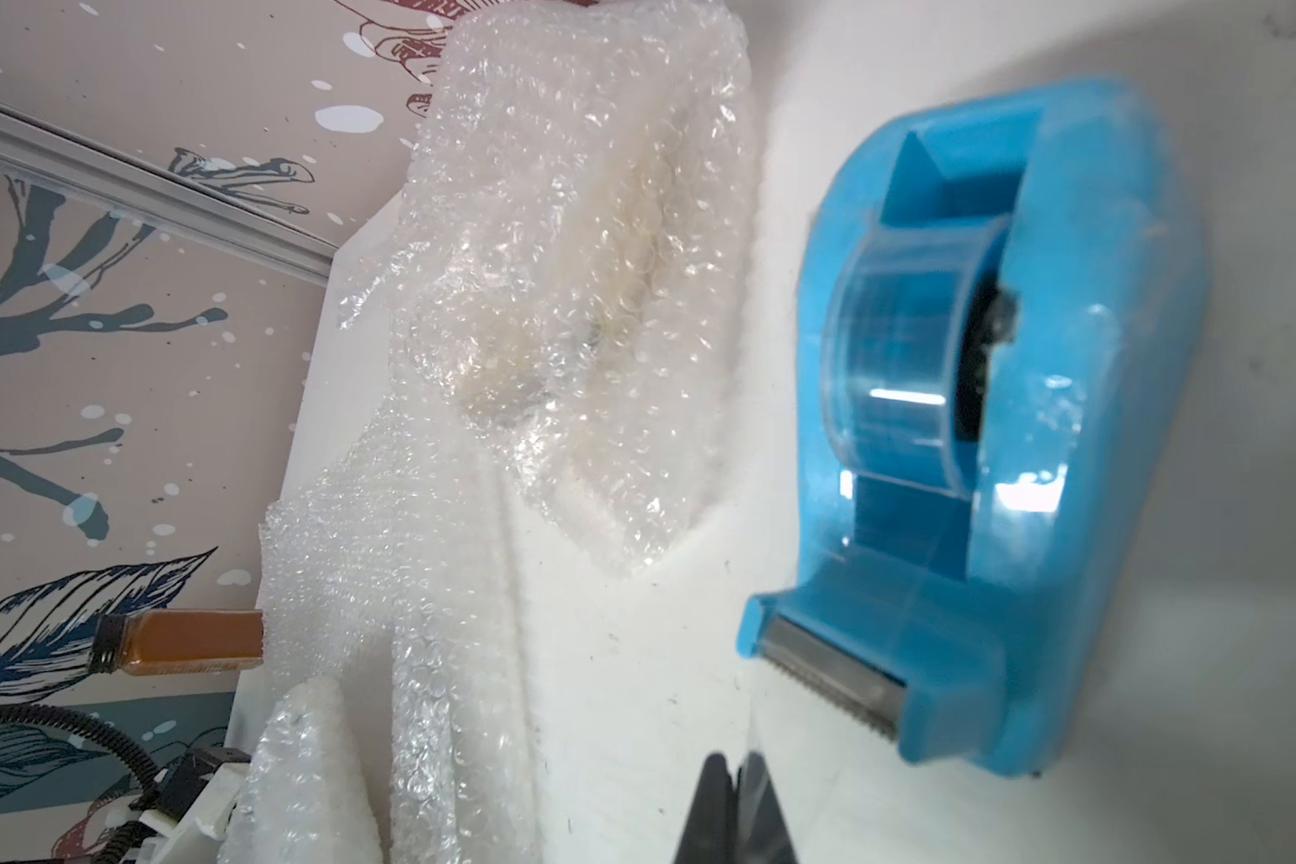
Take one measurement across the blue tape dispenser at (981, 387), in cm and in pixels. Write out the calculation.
Physical size ≈ 9.0 cm
Opposite edges: (903, 759), (1046, 86)
Size in the image = sqrt((1046 - 903)^2 + (759 - 86)^2) = 688 px
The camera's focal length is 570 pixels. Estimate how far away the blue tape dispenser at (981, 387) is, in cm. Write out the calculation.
Distance = focal length * physical size / size in the image = 570 * 9.0 / 688 = 7.5 cm
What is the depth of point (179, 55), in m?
0.41
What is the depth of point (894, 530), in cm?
10.1
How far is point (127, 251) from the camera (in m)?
0.56
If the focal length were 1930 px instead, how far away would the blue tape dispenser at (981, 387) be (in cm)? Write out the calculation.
Distance = focal length * physical size / size in the image = 1930 * 9.0 / 688 = 25.2 cm
